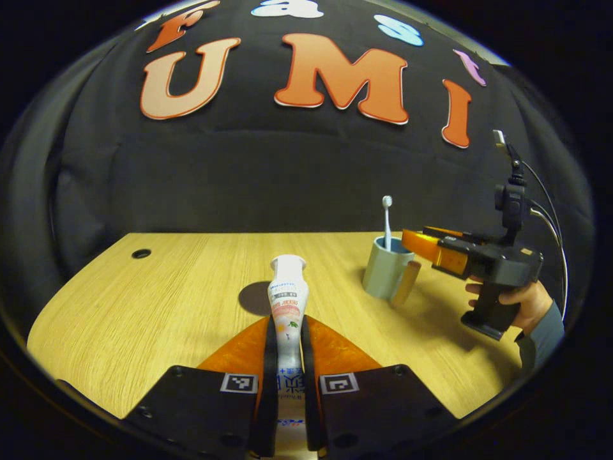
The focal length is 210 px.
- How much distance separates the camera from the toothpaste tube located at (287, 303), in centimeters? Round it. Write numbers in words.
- twelve centimetres
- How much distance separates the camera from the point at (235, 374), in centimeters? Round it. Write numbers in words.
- six centimetres
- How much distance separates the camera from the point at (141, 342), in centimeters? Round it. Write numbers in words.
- sixteen centimetres
